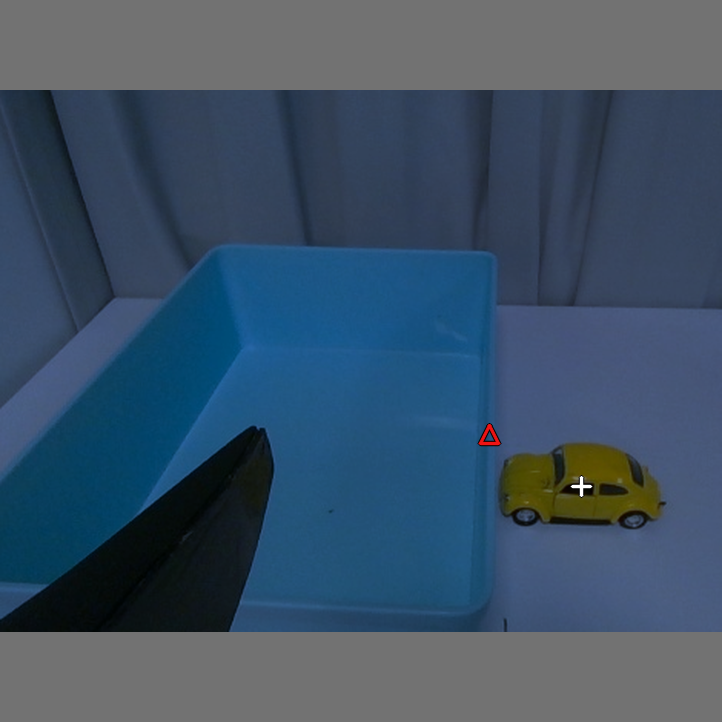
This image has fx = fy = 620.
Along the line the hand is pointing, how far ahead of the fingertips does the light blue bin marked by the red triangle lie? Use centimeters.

17.4 centimeters

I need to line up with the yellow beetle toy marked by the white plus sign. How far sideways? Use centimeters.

7.0 centimeters to the right

